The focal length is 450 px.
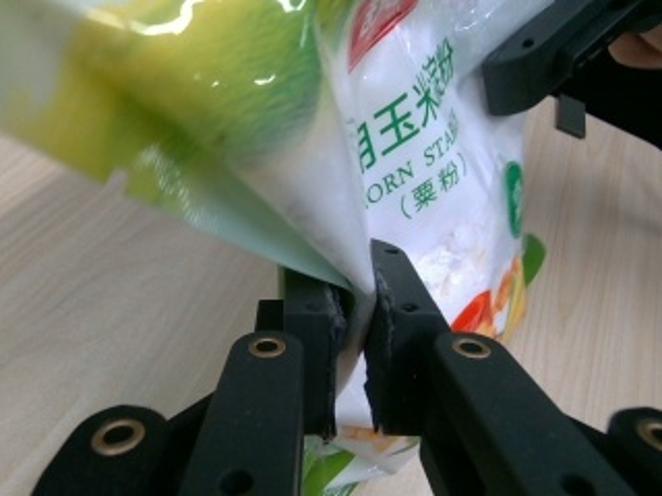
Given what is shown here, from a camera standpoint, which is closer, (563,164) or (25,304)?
(25,304)

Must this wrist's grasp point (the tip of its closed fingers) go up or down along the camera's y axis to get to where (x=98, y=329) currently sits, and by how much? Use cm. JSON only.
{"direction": "down", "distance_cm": 2.3}

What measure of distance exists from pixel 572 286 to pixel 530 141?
0.112m

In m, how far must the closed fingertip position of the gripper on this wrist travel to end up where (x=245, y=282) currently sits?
0.087

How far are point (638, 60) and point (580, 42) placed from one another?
89mm

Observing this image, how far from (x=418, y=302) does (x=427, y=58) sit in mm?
53

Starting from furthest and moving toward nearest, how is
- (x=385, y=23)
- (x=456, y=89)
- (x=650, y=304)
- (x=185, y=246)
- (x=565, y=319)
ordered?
1. (x=650, y=304)
2. (x=565, y=319)
3. (x=185, y=246)
4. (x=456, y=89)
5. (x=385, y=23)

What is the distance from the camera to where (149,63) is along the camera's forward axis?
5.9 centimetres

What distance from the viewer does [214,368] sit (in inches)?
6.58

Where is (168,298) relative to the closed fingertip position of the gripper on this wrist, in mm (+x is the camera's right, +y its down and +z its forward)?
(-68, 13, 64)

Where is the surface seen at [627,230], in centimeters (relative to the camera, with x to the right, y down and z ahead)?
(17.5, -1.0, 27.6)

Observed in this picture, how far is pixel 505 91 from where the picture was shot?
13.0 cm

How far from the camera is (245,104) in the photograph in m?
0.064

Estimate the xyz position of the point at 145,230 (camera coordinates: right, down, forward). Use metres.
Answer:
(-0.082, -0.008, 0.193)

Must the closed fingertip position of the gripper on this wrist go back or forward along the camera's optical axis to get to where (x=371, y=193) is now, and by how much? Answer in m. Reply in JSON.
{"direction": "back", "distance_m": 0.017}

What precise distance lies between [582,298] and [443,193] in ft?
0.549

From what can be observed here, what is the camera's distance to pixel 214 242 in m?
0.198

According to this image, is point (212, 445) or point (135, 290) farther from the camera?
point (135, 290)

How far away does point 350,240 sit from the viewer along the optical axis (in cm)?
8.3

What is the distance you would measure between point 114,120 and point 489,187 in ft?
0.308

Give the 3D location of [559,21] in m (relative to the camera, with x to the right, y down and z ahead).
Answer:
(0.061, -0.060, 0.123)

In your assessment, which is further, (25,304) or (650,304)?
(650,304)

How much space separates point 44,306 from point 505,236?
164mm

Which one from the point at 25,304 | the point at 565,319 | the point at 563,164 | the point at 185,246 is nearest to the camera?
the point at 25,304

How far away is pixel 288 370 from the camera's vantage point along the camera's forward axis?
0.065 m

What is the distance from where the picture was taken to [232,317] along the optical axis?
18.1 centimetres

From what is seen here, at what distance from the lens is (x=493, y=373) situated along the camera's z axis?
0.065 m
